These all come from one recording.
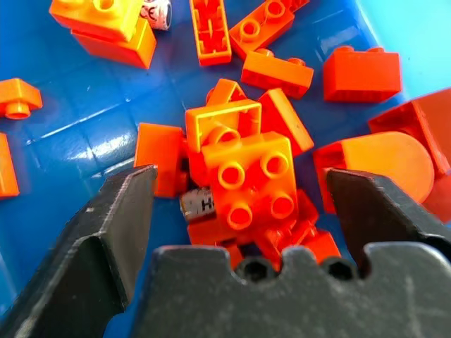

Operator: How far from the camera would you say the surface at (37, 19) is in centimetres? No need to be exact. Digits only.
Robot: 14
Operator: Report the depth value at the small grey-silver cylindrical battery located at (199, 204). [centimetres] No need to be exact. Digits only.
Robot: 12
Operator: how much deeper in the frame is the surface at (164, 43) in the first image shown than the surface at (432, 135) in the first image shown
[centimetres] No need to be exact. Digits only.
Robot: 4
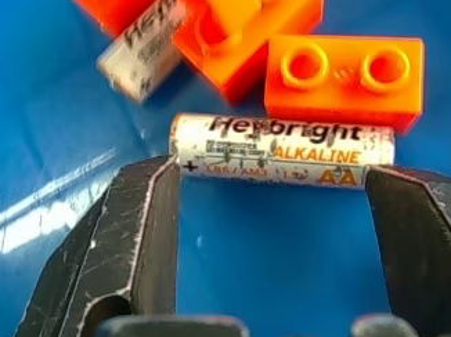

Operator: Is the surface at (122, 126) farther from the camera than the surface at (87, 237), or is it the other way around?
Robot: surface at (122, 126)
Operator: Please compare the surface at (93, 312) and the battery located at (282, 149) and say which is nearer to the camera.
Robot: surface at (93, 312)
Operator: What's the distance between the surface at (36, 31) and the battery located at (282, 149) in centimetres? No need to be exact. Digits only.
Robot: 7
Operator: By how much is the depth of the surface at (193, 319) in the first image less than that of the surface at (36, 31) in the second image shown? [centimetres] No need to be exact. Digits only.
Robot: 10
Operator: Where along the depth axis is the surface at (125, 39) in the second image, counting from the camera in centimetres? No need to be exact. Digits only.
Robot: 12
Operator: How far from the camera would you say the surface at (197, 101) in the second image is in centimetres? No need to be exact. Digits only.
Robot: 13
